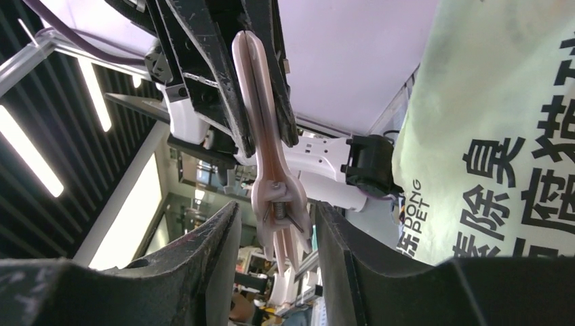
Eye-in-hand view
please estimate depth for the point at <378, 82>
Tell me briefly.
72 centimetres from the camera.
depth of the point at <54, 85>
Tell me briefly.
Looks like 250 centimetres.
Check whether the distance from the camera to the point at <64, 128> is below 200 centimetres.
No.
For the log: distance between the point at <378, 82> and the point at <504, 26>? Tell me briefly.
Around 62 centimetres.
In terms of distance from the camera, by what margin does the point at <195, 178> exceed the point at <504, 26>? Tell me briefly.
Looks like 424 centimetres.
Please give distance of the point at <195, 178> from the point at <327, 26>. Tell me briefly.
Roughly 405 centimetres.
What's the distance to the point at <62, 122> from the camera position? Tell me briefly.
Roughly 271 centimetres from the viewpoint.
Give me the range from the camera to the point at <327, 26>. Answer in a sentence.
Its depth is about 63 centimetres.
